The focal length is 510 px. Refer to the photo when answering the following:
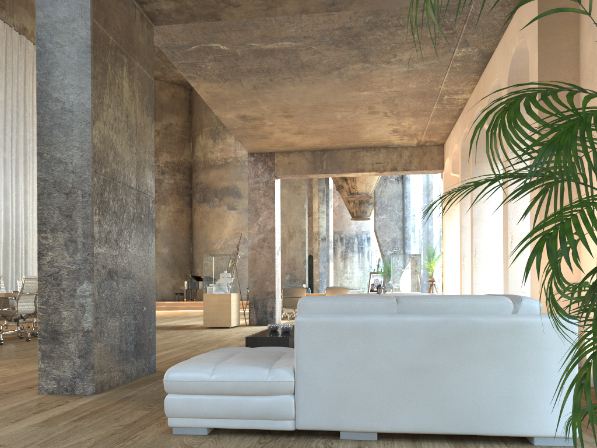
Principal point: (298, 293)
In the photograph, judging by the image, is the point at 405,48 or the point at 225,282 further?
the point at 225,282

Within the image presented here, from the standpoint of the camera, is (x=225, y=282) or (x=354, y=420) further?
(x=225, y=282)

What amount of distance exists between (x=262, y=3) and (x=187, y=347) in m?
4.23

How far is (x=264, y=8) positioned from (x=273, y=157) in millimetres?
6841

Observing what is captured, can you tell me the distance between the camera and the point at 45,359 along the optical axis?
3787 millimetres

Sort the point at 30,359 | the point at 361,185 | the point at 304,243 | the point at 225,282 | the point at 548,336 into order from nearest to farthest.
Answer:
the point at 548,336
the point at 30,359
the point at 361,185
the point at 304,243
the point at 225,282

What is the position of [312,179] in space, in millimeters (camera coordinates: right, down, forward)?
(675, -5578, 25226)

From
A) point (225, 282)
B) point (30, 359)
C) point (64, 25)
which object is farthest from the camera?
point (225, 282)

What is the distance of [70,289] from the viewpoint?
12.3 ft

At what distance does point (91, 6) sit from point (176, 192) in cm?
2355

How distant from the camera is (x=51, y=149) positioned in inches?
149

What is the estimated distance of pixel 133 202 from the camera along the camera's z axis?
4.38 meters

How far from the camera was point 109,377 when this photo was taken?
3.97 metres

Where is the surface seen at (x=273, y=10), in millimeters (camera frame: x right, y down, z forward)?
(-221, -2526, 4574)

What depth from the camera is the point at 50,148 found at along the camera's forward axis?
3.78 meters

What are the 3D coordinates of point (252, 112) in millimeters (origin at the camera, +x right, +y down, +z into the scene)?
(-799, -3121, 8837)

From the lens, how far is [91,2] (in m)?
3.74

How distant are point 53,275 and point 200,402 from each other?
73.4 inches

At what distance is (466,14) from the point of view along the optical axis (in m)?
5.76

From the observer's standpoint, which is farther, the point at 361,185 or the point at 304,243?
the point at 304,243

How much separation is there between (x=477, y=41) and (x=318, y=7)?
2.82m

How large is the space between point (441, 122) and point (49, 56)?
7.32m

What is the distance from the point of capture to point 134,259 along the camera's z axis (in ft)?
14.5
